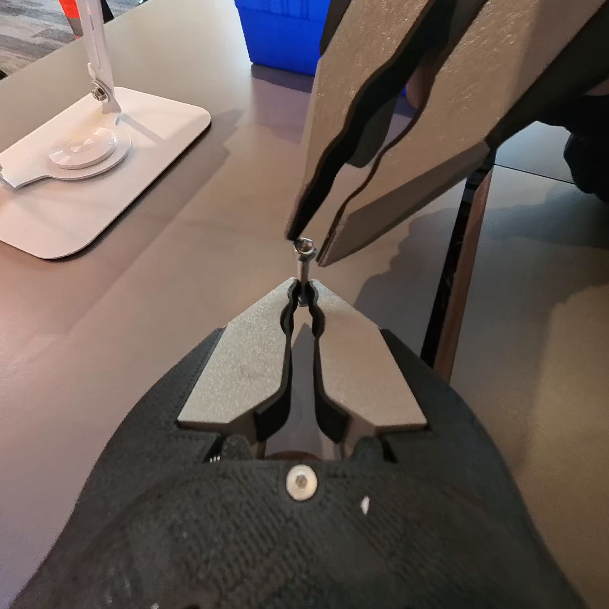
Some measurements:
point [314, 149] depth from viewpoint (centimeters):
9.4
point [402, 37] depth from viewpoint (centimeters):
7.9
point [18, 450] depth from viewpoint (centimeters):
14.6
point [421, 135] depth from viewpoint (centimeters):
7.9
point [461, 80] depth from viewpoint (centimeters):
7.4
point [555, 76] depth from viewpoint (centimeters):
6.5
